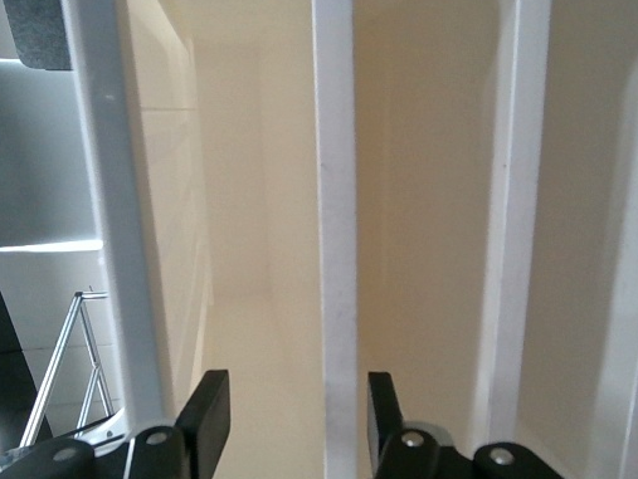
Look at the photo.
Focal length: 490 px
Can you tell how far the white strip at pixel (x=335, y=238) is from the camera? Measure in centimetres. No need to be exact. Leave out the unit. 14
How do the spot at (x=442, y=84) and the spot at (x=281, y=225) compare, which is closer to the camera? spot at (x=442, y=84)
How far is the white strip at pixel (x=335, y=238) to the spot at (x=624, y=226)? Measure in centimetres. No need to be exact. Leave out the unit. 14
